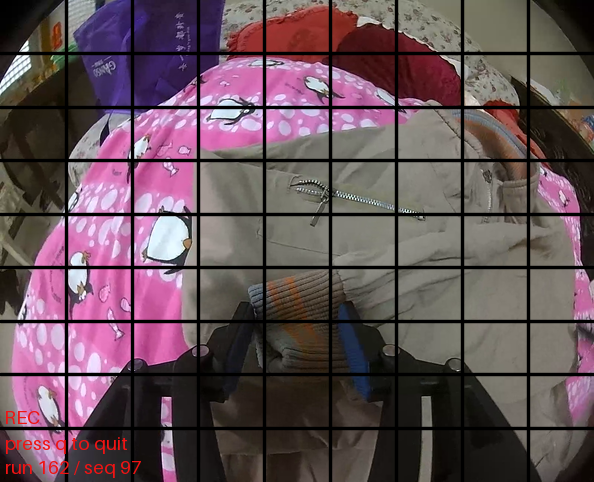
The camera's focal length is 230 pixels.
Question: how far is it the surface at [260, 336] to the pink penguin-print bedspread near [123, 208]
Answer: 161 mm

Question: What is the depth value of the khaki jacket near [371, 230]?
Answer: 152 mm

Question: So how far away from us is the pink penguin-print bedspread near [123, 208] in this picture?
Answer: 153 mm

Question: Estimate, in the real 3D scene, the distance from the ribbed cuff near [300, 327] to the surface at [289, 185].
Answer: 96 mm

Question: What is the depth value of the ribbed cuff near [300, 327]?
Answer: 110 mm

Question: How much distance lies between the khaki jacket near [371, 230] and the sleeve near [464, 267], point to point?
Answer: 74 mm

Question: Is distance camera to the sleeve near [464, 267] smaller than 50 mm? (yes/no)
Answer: no

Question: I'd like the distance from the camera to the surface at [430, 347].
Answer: 114 mm

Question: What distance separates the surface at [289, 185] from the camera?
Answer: 156 mm

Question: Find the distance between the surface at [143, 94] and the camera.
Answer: 293 mm

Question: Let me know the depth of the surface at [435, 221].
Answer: 155 mm

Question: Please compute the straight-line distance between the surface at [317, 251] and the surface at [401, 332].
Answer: 73 mm

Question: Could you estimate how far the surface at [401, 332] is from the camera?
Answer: 119 mm

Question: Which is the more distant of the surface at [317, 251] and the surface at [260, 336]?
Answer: the surface at [317, 251]

